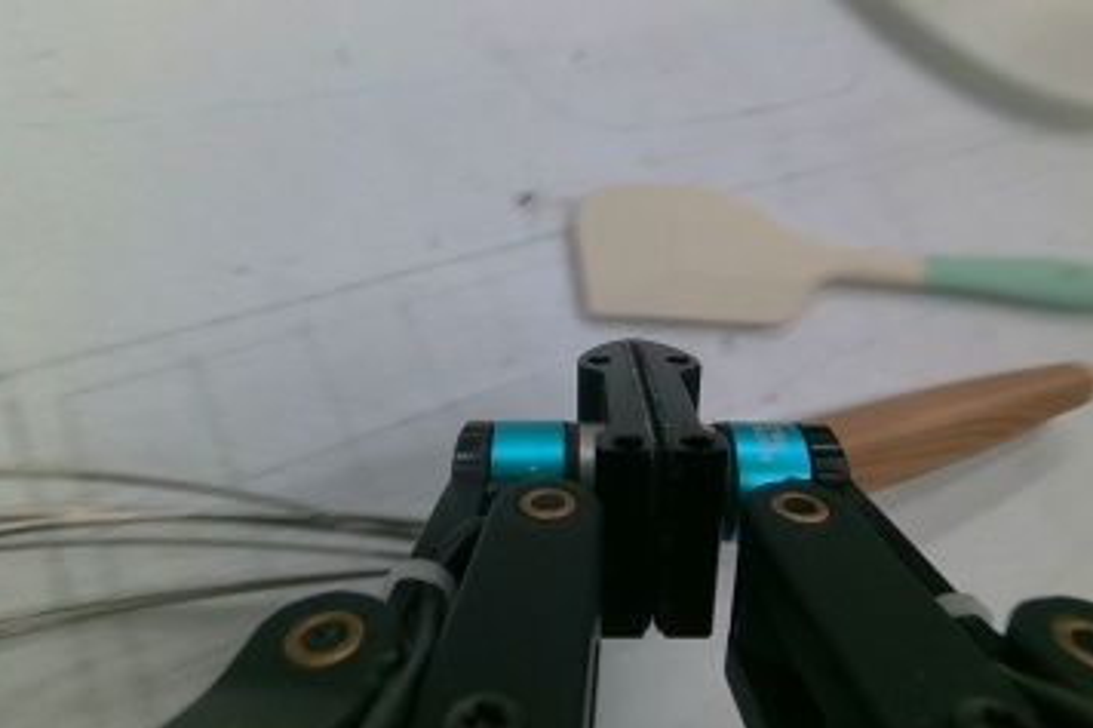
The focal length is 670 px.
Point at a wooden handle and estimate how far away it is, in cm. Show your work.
Pixel: (962, 422)
Endpoints: (951, 384), (968, 456)
Size in pixels = √((968 − 951)² + (456 − 384)²) = 74 px
Physical size ≈ 1.8 cm
Distance from the camera = focal length × physical size ÷ size in pixels = 670 × 1.8 ÷ 74 = 16.3 cm
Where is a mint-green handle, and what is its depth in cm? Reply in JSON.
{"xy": [1036, 284], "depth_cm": 20.4}
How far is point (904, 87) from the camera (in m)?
0.245
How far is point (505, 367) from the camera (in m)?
0.137
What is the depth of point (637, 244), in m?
0.161
